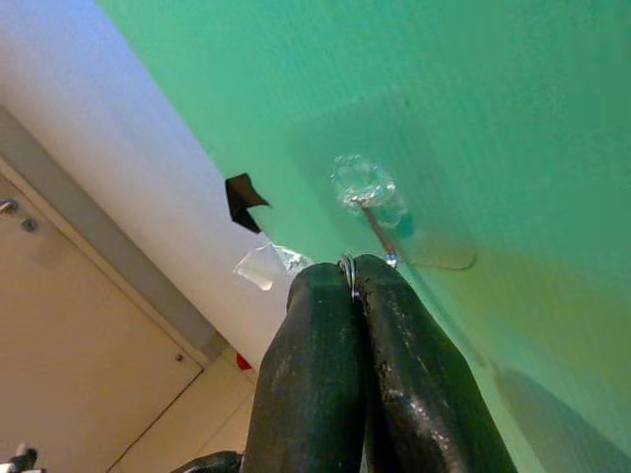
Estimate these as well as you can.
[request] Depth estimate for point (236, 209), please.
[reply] 8.1 in
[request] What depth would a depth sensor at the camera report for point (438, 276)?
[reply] 5.0 in
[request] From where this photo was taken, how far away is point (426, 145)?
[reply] 3.7 in
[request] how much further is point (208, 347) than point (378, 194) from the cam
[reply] 38.1 in
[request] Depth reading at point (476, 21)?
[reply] 2.7 in
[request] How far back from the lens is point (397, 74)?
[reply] 3.4 in
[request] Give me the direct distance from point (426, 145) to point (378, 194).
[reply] 1.1 in
